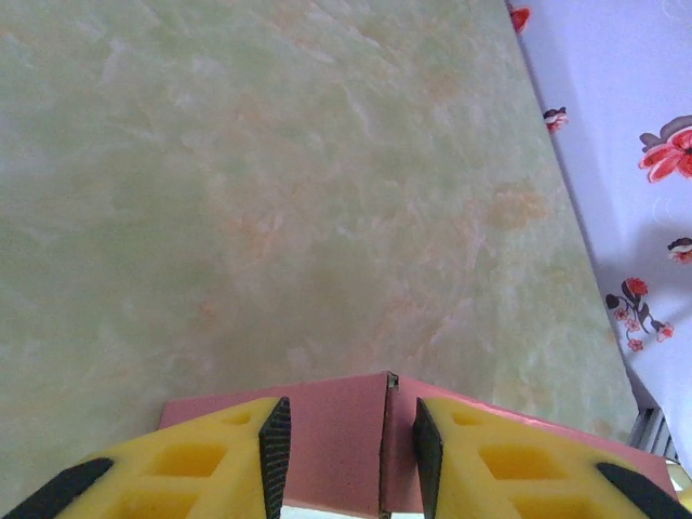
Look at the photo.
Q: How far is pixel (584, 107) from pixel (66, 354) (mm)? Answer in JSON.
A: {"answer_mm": 734}
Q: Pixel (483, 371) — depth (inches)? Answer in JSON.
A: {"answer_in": 13.7}
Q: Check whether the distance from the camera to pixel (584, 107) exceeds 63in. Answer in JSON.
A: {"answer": false}
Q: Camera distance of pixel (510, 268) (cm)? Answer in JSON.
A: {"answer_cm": 42.4}
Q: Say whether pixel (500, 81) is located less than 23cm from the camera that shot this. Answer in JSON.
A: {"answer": false}
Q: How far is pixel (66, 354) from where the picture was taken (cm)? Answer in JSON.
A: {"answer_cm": 16.1}
